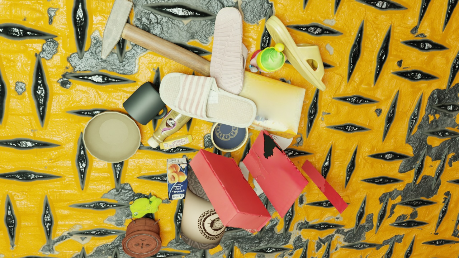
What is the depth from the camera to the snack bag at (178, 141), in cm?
99.4
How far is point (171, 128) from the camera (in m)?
0.921
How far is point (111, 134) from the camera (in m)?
0.903
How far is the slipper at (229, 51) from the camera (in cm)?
90.3
